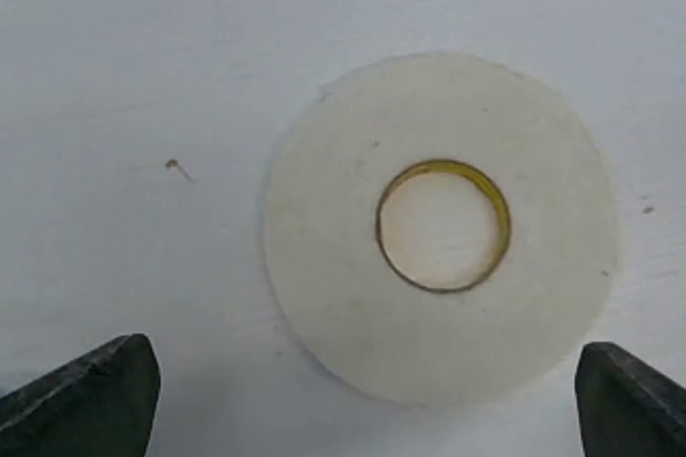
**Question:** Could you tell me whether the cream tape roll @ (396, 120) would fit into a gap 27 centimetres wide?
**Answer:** yes

